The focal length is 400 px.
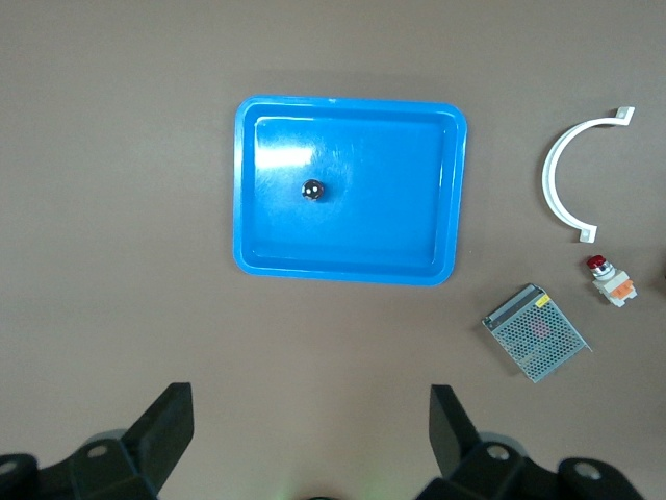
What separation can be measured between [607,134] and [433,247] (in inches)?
11.89

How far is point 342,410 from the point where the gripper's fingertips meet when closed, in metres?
0.56

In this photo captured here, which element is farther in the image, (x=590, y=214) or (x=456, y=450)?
(x=590, y=214)

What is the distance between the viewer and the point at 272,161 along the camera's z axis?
2.026 ft

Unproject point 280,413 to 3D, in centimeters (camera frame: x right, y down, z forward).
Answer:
(-9.5, 27.0, 68.6)

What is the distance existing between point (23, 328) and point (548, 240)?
0.88 meters

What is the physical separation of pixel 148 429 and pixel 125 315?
2.065 ft

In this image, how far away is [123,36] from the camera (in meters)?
0.60

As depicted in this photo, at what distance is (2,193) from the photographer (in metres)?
0.65

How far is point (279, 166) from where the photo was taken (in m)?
0.62

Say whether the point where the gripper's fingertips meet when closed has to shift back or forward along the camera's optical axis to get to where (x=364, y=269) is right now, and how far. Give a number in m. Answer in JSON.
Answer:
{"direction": "forward", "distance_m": 0.459}

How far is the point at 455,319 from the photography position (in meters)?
0.65

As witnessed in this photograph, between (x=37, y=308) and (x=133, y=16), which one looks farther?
(x=37, y=308)

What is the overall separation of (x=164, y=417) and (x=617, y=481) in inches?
4.90

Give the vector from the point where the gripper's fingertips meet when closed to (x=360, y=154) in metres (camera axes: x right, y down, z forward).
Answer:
(0.047, -0.213, 0.446)

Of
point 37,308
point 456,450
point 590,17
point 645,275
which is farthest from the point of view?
point 37,308

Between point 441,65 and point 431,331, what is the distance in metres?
0.41

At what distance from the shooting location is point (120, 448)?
107 millimetres

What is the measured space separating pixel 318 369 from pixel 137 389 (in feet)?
1.04

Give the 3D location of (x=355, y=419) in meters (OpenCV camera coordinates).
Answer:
(0.032, 0.279, 0.682)

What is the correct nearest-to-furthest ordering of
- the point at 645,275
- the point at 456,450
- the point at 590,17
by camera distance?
the point at 456,450 → the point at 590,17 → the point at 645,275

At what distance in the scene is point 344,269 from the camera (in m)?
0.62

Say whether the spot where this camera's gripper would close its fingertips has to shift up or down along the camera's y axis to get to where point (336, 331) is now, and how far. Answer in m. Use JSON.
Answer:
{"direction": "down", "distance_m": 0.064}

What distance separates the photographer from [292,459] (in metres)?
0.70

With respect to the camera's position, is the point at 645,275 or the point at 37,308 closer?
the point at 645,275

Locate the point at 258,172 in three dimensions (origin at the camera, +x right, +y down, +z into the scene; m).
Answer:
(-0.120, -0.126, 0.621)

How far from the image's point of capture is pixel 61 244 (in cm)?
65.4
